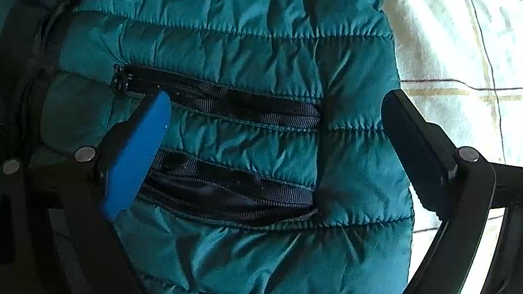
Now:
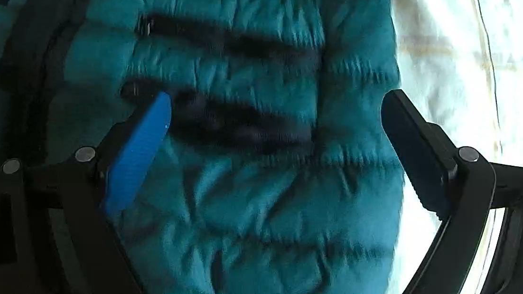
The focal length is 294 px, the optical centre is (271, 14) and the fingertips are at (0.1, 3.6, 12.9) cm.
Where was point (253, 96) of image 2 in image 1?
[246, 159]
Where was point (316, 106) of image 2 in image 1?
[316, 169]
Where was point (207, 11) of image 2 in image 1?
[190, 63]
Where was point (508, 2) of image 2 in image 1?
[510, 27]
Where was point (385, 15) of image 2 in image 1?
[388, 60]
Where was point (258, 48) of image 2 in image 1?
[248, 105]
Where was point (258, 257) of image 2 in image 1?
out of view
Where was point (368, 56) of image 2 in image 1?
[371, 109]
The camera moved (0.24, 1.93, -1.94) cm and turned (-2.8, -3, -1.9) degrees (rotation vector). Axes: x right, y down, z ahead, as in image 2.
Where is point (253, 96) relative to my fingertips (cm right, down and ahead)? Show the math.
Match in image 1: (246, 159)
Lens distortion: too large to triangulate
Depth ≈ 14.9 cm
Right of the camera ≈ -1.0 cm
Down from the camera ≈ 4.3 cm
Offset = (right, down, depth) - fingertips = (-1.0, 4.3, 14.9) - (0.1, 3.6, 12.9) = (-1.1, 0.7, 2.0) cm
Between the fingers? no
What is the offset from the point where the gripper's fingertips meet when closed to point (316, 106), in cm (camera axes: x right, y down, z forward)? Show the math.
Match in image 1: (316, 169)
Lens distortion: too large to triangulate
Depth ≈ 14.5 cm
Right of the camera ≈ 2.3 cm
Down from the camera ≈ 4.8 cm
Offset = (right, down, depth) - fingertips = (2.3, 4.8, 14.5) - (0.1, 3.6, 12.9) = (2.2, 1.2, 1.6) cm
Between the fingers? maybe
